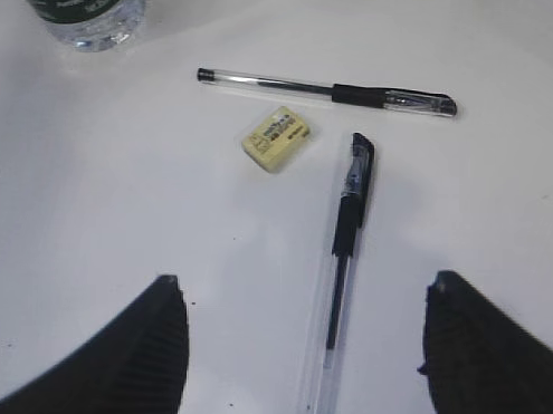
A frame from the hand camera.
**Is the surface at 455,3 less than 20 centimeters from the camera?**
no

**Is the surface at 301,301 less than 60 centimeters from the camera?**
yes

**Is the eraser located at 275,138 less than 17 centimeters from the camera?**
no

